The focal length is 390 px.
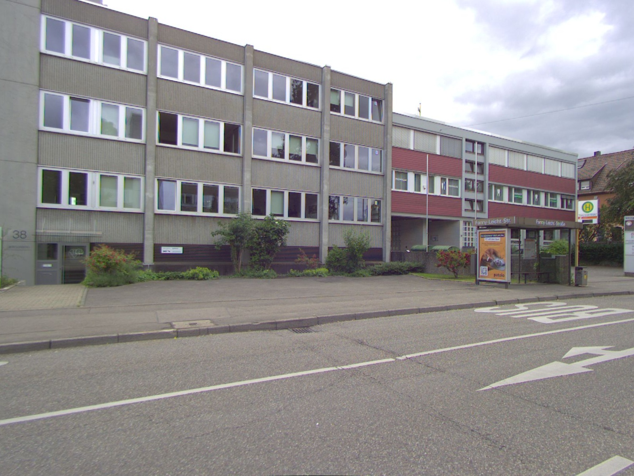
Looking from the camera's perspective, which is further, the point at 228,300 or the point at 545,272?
the point at 545,272

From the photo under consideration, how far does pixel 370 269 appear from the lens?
928 inches

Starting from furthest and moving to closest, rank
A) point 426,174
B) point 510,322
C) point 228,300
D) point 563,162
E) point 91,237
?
point 563,162 > point 426,174 > point 91,237 > point 228,300 > point 510,322

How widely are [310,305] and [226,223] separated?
1249cm

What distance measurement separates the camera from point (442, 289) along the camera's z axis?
12.7m

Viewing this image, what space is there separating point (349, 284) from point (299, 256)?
293 inches

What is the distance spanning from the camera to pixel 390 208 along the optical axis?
27462mm

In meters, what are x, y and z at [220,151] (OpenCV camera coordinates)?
(-5.14, -4.41, 20.78)

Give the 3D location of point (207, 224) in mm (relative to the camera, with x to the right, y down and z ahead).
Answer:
(-5732, -686, 20509)

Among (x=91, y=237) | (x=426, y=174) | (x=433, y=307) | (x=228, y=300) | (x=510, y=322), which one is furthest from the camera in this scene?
(x=426, y=174)

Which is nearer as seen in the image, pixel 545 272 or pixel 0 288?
pixel 0 288

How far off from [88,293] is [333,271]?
13258mm

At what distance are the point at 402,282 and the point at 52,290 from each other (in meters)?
11.6

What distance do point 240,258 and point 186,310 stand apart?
40.5 ft

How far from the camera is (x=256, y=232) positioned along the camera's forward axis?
66.3 feet

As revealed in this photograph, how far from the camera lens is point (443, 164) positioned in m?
30.1

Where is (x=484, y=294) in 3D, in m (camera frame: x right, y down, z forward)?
(5.22, 1.68, 12.17)

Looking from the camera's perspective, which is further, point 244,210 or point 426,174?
point 426,174

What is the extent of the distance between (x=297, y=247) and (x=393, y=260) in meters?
5.85

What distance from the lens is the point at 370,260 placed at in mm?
25087

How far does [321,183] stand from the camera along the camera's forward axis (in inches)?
926

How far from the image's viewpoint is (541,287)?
46.4 ft

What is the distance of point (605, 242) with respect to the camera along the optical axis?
3583 centimetres
